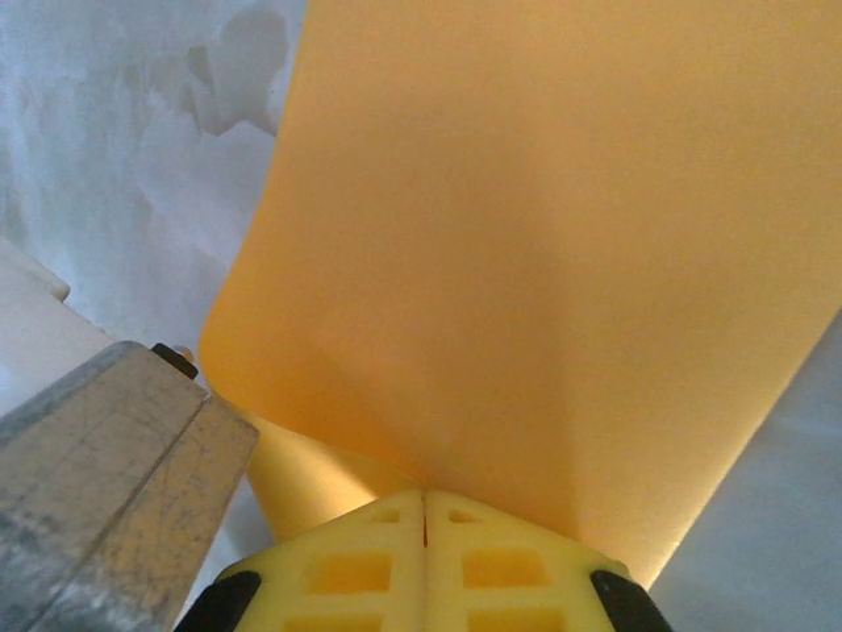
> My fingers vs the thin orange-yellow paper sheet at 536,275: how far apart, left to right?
Right 1.6cm.
